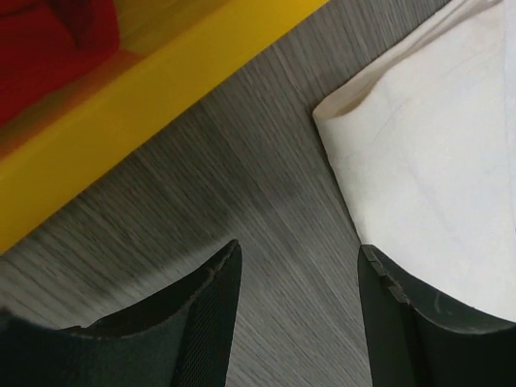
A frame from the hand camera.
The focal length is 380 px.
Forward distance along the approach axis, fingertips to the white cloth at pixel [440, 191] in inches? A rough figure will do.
3

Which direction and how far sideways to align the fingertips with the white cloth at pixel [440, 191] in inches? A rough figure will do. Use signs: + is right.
3

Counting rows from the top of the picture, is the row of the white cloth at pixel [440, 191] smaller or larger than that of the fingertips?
smaller

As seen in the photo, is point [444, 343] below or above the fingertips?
below

